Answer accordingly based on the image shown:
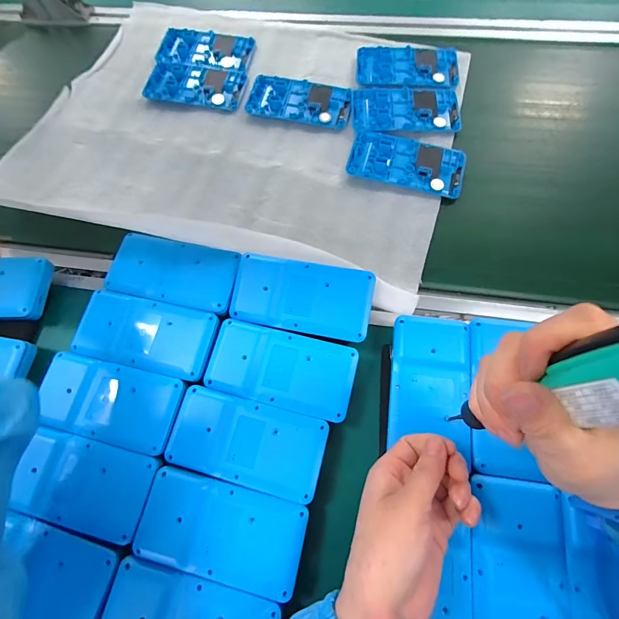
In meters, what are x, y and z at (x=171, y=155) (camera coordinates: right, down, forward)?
(-0.179, -0.201, 0.462)

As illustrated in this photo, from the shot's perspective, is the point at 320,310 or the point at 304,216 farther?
the point at 304,216

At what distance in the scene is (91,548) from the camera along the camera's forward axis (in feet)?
0.980

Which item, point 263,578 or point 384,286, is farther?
point 384,286

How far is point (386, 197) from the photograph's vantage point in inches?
16.49

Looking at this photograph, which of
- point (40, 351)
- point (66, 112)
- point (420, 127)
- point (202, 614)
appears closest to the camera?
point (202, 614)

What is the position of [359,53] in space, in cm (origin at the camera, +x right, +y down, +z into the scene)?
(7.1, -36.1, 50.1)

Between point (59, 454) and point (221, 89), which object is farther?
point (221, 89)

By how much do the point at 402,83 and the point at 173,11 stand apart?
0.383 m

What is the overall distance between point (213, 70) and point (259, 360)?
436mm

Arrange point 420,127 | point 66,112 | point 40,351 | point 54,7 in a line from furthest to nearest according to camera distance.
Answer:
point 54,7
point 66,112
point 420,127
point 40,351

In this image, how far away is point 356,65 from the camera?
497 millimetres

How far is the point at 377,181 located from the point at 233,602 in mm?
433

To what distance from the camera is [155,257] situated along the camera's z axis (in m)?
0.381

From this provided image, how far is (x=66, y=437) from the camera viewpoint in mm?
328

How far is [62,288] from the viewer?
0.418 metres

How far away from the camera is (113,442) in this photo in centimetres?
32.5

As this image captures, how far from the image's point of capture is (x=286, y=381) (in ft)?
1.084

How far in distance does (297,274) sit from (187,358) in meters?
0.135

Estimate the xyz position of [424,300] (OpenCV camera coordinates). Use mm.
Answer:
(124, -10, 383)

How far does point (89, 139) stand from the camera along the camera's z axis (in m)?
0.478

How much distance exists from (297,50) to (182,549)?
24.44 inches

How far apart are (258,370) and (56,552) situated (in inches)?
8.72
